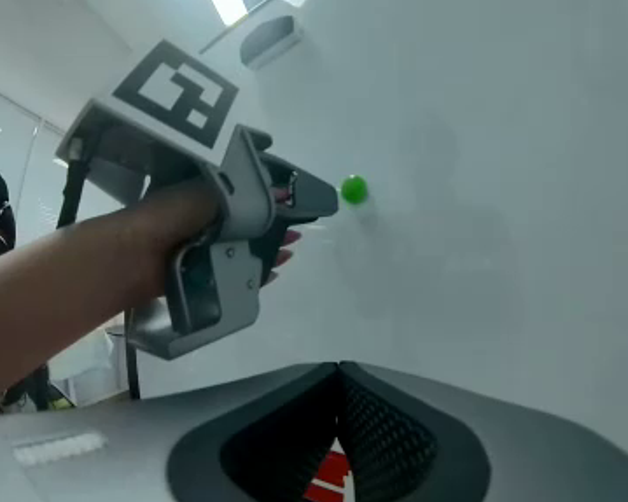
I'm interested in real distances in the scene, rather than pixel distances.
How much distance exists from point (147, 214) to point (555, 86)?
349mm

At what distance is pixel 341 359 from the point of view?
10.95 inches

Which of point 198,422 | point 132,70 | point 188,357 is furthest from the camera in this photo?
point 188,357

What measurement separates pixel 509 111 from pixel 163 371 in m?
0.709

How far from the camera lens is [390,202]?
26.0cm

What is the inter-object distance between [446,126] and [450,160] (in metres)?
0.037

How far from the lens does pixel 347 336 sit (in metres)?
0.277

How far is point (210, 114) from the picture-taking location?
0.390 ft

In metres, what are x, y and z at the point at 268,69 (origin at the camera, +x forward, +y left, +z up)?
(0.393, 0.083, 0.309)

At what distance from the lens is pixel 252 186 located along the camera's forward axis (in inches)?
5.25

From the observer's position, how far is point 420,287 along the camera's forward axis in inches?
9.36

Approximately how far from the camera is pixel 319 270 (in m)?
0.303

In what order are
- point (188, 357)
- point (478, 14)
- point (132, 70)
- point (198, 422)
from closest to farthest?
point (198, 422), point (132, 70), point (478, 14), point (188, 357)

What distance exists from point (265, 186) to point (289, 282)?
0.666 feet

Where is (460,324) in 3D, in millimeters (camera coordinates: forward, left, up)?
(214, -131, -68)

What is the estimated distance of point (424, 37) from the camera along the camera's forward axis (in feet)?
0.802

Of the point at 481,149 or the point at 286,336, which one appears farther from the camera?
the point at 286,336

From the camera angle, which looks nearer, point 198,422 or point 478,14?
point 198,422

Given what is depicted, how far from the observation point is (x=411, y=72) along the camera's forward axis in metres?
0.253

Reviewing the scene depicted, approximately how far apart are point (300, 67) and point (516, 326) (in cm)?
43.3

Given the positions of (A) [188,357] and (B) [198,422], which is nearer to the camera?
(B) [198,422]

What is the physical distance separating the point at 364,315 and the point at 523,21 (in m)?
0.375

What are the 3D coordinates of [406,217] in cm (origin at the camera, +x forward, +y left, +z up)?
(25.0, -9.2, 3.3)
